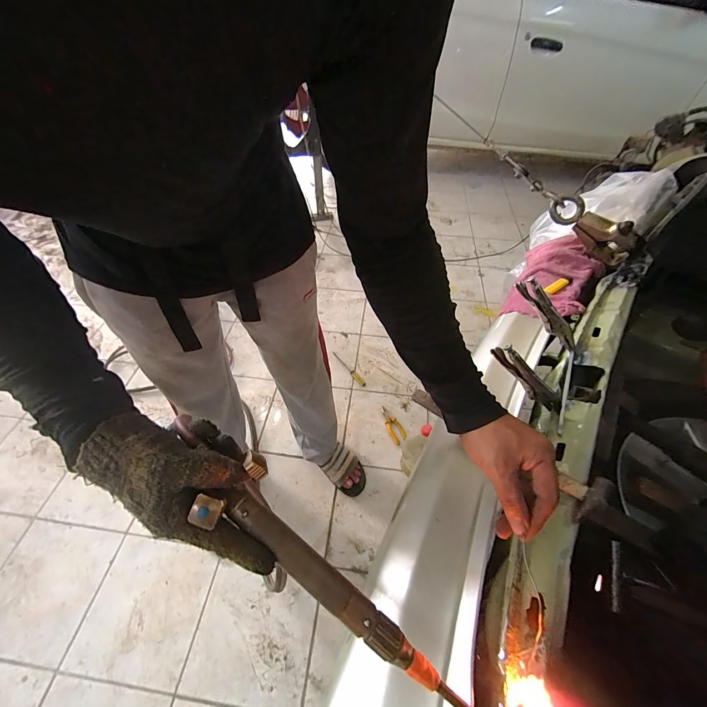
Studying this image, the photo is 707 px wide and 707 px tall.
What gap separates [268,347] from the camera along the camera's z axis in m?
0.684

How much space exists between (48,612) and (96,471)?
1.102 meters

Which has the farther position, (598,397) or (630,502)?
(630,502)

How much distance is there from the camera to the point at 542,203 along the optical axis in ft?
7.309

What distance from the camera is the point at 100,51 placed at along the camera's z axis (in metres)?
0.309

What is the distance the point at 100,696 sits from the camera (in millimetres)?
802

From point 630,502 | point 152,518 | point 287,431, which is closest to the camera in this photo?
point 152,518

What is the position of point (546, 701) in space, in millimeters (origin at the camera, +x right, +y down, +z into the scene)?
(170, 308, 286)

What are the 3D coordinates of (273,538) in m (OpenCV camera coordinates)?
(-0.068, 0.159, 0.276)

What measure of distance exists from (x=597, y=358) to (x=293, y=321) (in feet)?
1.759

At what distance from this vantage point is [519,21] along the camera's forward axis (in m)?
1.937

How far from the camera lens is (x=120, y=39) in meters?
0.311

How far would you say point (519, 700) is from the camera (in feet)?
0.951

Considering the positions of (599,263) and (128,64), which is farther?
(599,263)

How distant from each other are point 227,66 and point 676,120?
79.55 inches

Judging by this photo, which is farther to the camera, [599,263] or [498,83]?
[498,83]

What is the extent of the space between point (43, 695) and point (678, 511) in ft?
4.821

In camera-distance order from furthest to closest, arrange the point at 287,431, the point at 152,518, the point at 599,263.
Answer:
the point at 287,431, the point at 599,263, the point at 152,518

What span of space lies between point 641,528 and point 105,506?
4.628 feet

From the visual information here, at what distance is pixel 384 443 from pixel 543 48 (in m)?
2.471

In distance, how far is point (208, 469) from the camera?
0.847 feet

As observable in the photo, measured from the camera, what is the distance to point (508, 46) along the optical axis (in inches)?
80.20

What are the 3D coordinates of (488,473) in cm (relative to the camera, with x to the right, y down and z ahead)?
(13.8, 12.3, 33.1)
